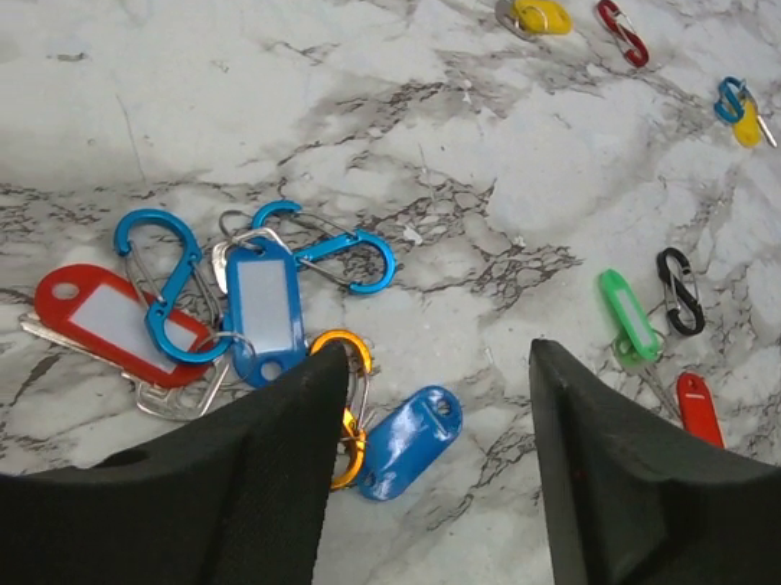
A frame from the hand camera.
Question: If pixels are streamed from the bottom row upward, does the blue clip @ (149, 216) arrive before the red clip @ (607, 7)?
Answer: yes

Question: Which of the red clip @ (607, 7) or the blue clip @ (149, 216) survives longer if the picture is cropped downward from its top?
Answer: the blue clip

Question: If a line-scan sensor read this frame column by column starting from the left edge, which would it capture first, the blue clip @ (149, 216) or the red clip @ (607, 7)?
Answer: the blue clip

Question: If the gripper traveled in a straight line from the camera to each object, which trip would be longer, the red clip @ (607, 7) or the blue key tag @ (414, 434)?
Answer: the red clip

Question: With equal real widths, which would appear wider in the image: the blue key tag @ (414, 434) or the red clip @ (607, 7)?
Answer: the blue key tag

